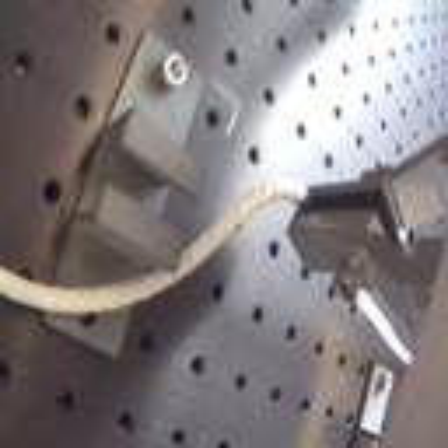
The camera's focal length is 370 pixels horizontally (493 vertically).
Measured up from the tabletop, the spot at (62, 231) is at 0 mm.
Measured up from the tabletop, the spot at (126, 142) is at 26 mm.
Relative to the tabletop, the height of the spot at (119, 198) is 26 mm.
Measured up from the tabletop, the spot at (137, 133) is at 26 mm.
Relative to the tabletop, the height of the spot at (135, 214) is 26 mm.
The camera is 117 mm above the tabletop.
